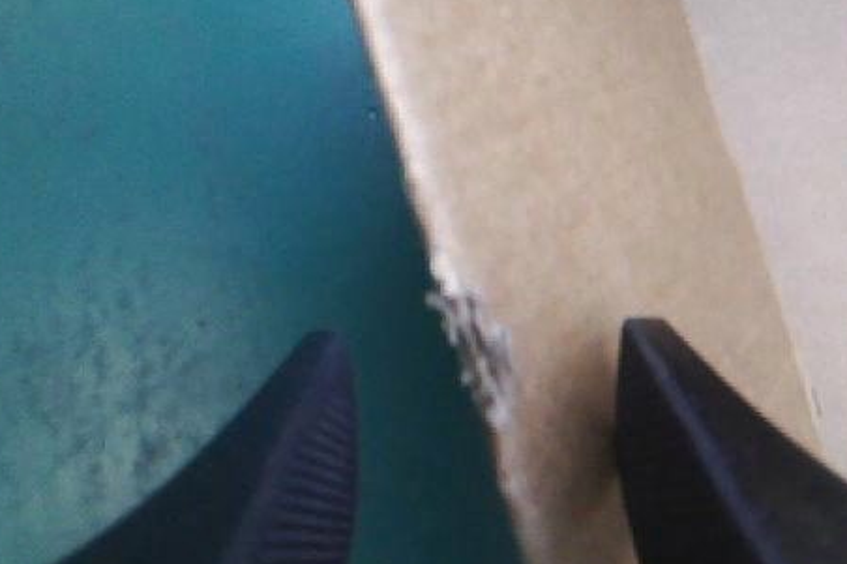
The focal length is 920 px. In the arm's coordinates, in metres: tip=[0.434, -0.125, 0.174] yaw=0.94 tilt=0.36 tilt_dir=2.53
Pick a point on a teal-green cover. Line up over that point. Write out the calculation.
Teal-green cover: pixel (89, 122)
Spot straight below the gripper: (486, 393)
Gap right in the picture ≈ -0.094 m
Gap up in the picture ≈ 0.042 m
Picture right, in the arm's axes = (cos(yaw), sin(yaw)) = (cos(0.94), sin(0.94)) = (0.590, 0.808)
Picture up, in the arm's axes = (-sin(yaw), cos(yaw)) = (-0.808, 0.590)
Move = gap right * picture right + gap up * picture up = -0.094 * (0.590, 0.808) + 0.042 * (-0.808, 0.590) = (-0.089, -0.051) m
Goal = tip + move = (0.434, -0.125) + (-0.089, -0.051) = (0.345, -0.176) m
Length of the move = sqrt((-0.089)^2 + (-0.051)^2) = 0.103 m
Lined up to begin with (within 0.02 m)? 0.103 >= 0.02, so no
